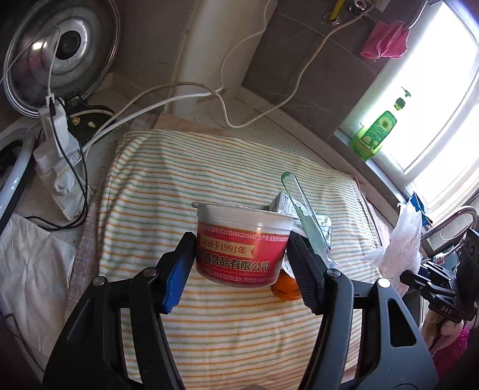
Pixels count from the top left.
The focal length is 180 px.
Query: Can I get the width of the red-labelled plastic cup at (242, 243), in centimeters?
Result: About 5.0 cm across.
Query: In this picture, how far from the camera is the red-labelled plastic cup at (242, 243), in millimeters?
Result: About 87 mm from the camera.
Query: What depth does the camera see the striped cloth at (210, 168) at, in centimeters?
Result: Roughly 30.0 cm from the viewpoint.
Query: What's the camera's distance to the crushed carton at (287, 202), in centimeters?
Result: Estimated at 27.5 cm.
